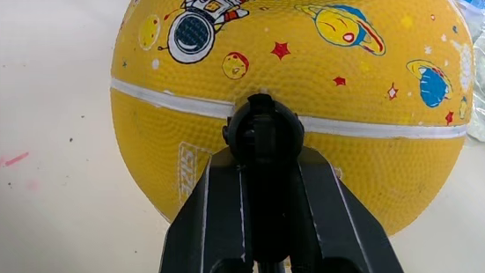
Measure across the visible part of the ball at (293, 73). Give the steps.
True size ≈ 13.1 cm
Opposite edges: (113, 62), (472, 85)
Size in pixels = √((472 − 113)² + (85 − 62)²) = 360 px
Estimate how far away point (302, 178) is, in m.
0.075
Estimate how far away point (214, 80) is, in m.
0.102
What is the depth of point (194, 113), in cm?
10.5
